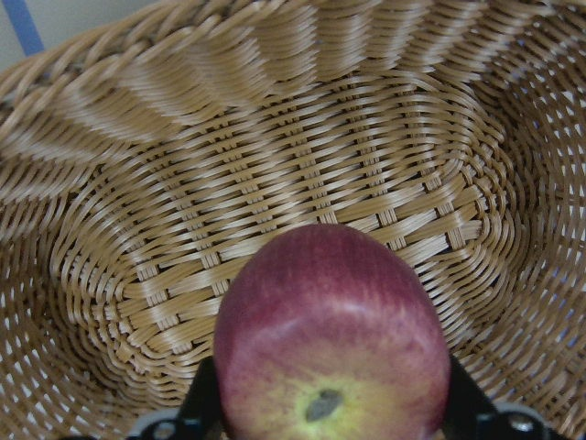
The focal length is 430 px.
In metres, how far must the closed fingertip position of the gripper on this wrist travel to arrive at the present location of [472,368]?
0.127

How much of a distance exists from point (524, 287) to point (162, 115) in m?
0.222

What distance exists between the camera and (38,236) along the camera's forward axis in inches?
8.34

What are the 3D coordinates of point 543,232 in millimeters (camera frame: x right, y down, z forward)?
(140, 7, 240)

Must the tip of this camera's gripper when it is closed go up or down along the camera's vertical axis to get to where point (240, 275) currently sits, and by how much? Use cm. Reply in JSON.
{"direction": "up", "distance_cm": 3.9}

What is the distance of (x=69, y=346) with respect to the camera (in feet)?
0.756

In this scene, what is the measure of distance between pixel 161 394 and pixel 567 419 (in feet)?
0.694

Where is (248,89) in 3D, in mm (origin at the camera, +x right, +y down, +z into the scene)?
(-22, -62, 201)

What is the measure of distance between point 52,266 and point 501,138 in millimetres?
244

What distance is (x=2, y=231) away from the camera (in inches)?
7.34

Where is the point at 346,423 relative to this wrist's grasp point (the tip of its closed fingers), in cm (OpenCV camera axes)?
(0.3, 0.0, -4.0)

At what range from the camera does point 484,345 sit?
0.815 feet

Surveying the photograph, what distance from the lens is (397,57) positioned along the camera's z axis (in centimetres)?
20.7

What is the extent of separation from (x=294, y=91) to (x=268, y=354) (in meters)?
0.139

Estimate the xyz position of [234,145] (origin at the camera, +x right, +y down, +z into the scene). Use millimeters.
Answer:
(-30, -38, 215)

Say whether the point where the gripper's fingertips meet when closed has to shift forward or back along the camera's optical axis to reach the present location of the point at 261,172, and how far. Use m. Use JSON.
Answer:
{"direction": "forward", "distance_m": 0.060}

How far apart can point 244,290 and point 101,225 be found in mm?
121

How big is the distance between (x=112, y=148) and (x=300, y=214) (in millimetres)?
98

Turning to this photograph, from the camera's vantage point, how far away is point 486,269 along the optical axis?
0.803 ft

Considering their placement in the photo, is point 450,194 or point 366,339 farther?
point 450,194

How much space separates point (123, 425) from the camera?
231mm

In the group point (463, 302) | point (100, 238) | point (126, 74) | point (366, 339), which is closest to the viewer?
point (366, 339)

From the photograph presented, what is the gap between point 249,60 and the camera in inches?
6.99

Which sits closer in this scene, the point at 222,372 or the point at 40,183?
the point at 222,372

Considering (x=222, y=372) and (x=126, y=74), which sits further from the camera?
(x=126, y=74)

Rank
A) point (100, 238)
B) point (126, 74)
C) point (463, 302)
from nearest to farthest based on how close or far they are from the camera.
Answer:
point (126, 74), point (100, 238), point (463, 302)

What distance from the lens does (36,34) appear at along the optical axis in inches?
8.18
